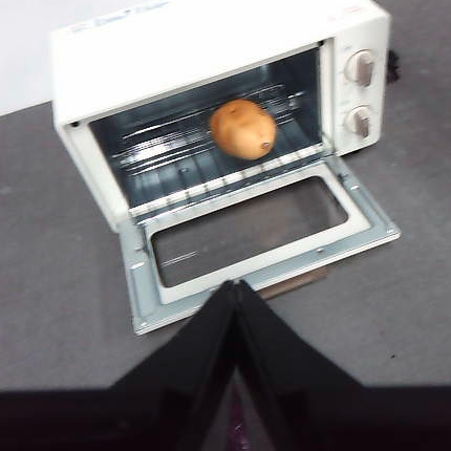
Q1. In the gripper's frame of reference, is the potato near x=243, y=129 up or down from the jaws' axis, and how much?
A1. Down 1.7 in.

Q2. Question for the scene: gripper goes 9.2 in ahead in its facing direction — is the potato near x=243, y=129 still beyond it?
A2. Yes.

